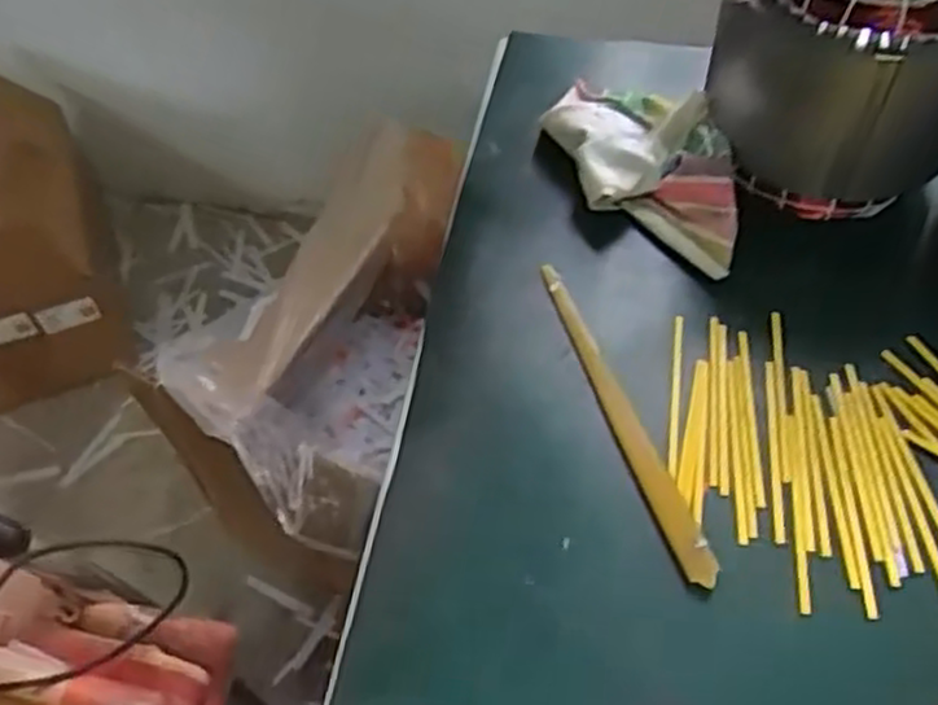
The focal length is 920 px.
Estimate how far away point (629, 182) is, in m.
0.573
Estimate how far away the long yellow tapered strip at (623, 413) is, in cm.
51.2
